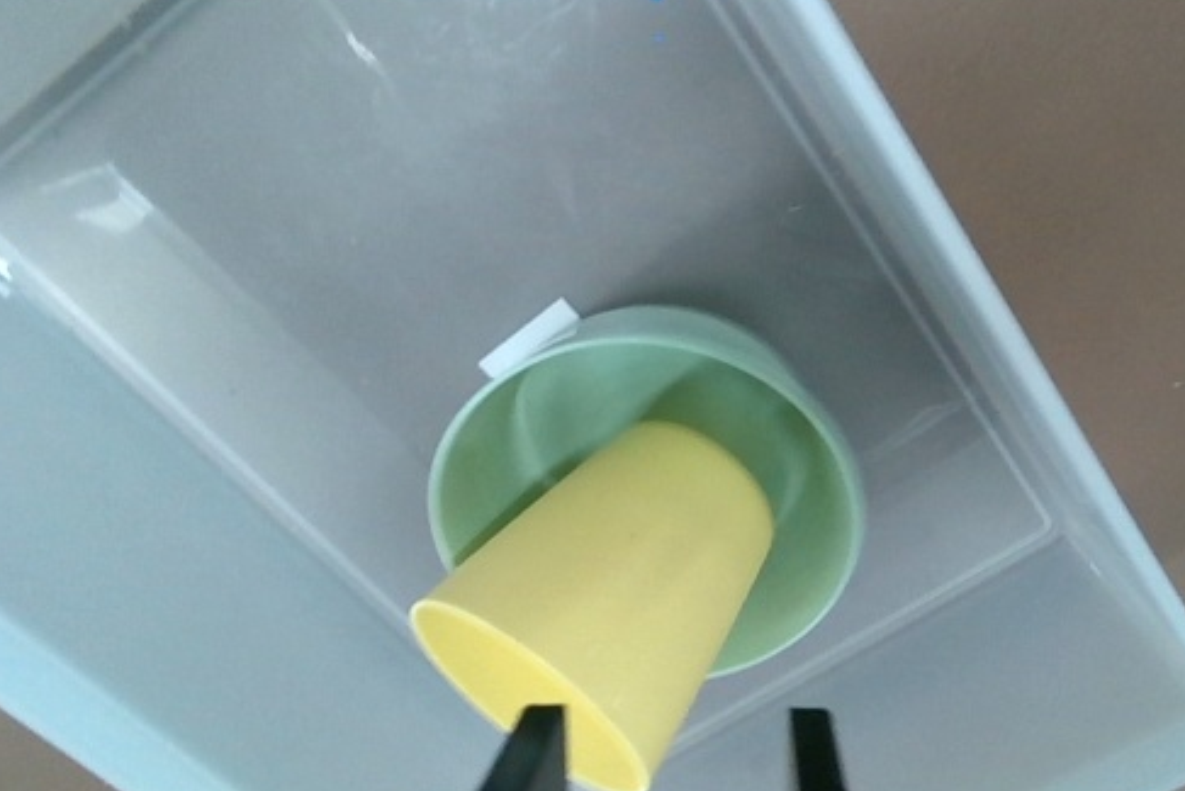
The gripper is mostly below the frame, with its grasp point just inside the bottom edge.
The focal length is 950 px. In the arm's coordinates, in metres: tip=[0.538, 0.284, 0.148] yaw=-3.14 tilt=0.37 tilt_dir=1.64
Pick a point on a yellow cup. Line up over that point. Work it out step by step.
Yellow cup: at (611, 590)
Spot straight below the gripper: (687, 387)
Error right in the picture ≈ -0.018 m
Error up in the picture ≈ -0.018 m
Picture right, in the arm's axes = (cos(yaw), sin(yaw)) = (cos(-3.14), sin(-3.14)) = (-1.000, -0.002)
Picture up, in the arm's axes = (-sin(yaw), cos(yaw)) = (0.002, -1.000)
Move = error right × picture right + error up × picture up = -0.018 × (-1.000, -0.002) + (-0.018) × (0.002, -1.000) = (0.018, 0.018) m
Target = tip + move = (0.538, 0.284) + (0.018, 0.018) = (0.556, 0.302) m
Length of the move = √(0.018² + 0.018²) = 0.025 m
Already lined up (within 0.02 m)? 0.025 ≥ 0.02, so no
